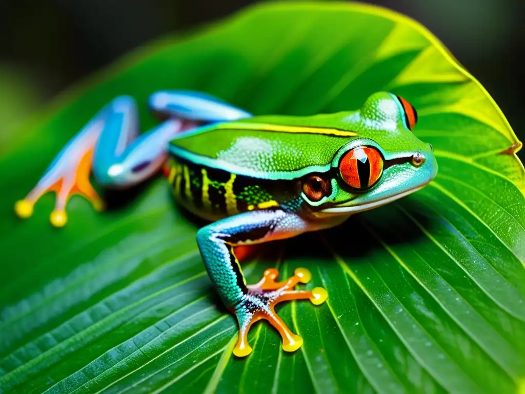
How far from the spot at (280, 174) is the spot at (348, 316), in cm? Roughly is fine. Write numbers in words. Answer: Three centimetres
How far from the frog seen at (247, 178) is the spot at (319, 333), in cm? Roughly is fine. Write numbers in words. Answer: Three centimetres
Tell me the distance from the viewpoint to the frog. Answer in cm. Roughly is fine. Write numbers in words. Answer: Twelve centimetres
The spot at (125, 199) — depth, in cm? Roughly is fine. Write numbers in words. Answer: Fifteen centimetres
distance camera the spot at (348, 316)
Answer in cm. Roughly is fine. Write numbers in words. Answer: Eleven centimetres
